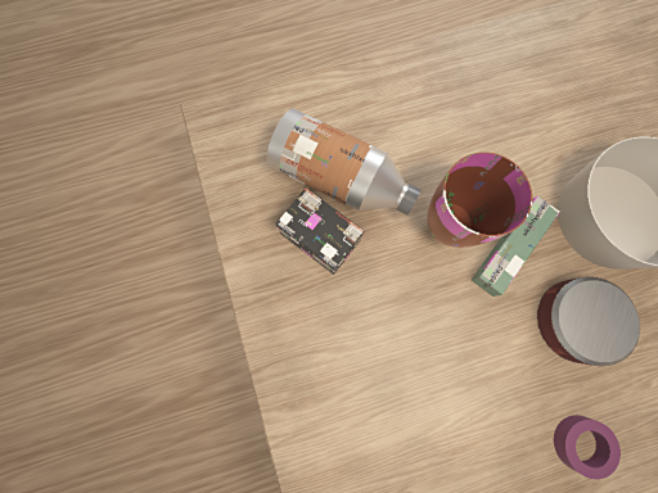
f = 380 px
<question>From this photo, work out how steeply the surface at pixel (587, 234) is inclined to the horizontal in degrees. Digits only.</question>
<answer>84</answer>
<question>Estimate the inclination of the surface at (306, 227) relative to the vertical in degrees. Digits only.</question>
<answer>90</answer>
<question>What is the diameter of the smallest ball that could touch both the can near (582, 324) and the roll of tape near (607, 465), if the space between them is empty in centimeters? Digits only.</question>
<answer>5.0</answer>
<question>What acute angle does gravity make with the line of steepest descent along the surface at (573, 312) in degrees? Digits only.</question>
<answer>90</answer>
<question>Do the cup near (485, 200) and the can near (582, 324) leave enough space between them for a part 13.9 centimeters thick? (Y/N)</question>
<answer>N</answer>
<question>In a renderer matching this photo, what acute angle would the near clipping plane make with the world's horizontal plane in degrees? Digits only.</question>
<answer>12</answer>
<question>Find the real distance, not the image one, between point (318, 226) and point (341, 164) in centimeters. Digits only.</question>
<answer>6.3</answer>
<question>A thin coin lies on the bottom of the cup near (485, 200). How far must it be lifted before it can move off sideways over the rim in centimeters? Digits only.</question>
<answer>9.8</answer>
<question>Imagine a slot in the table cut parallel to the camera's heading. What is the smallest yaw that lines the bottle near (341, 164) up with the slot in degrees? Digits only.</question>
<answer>65</answer>
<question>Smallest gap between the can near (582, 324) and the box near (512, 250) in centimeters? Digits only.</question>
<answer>4.0</answer>
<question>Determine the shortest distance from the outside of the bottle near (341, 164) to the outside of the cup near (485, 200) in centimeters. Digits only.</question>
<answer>1.2</answer>
